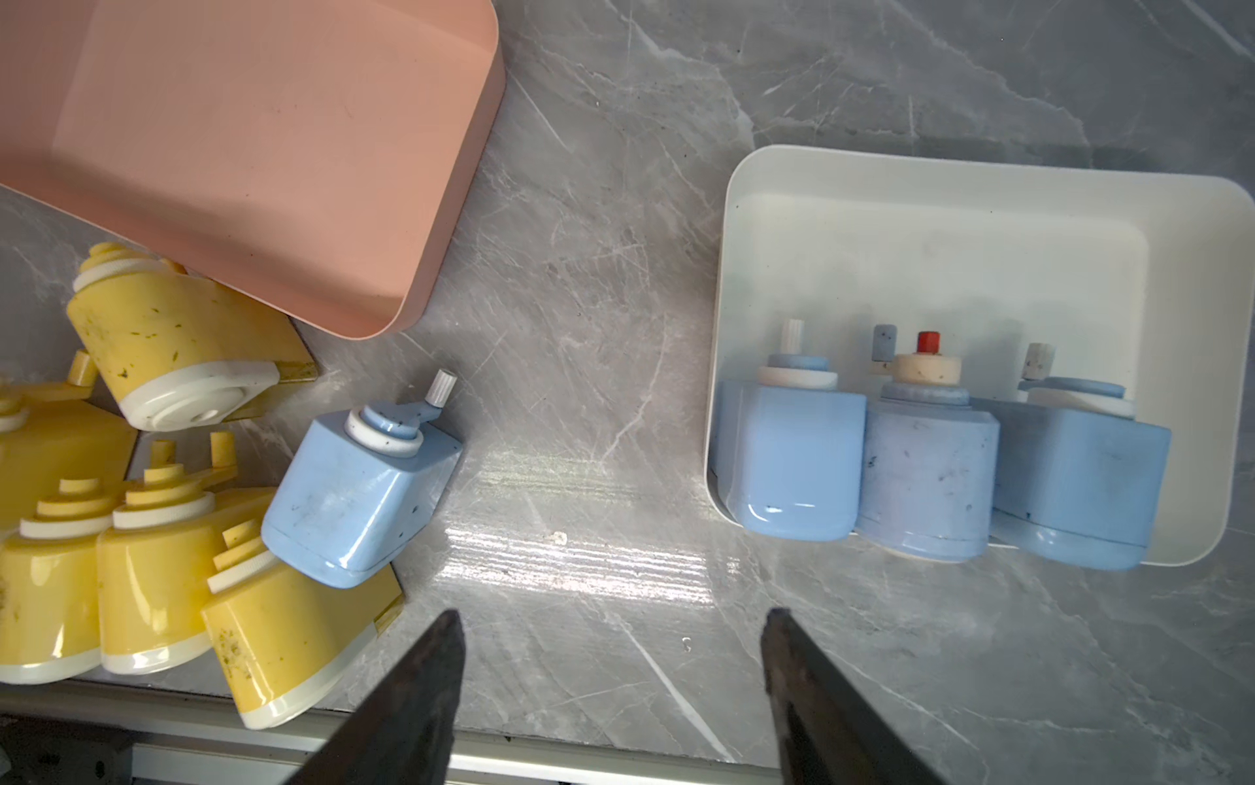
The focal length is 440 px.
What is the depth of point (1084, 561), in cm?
19.2
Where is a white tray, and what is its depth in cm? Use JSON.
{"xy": [1104, 265], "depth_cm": 26.3}
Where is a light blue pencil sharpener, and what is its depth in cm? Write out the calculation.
Location: (1082, 462)
Edge pixels: (1040, 555), (1083, 379)
Span in the image = √((1083 - 1040)² + (555 - 379)²) = 181 px
Physical span ≈ 7.5 cm
Distance = focal length × physical span / span in the image = 440 × 7.5 / 181 = 18.2 cm
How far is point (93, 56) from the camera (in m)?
0.275
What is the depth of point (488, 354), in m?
0.276
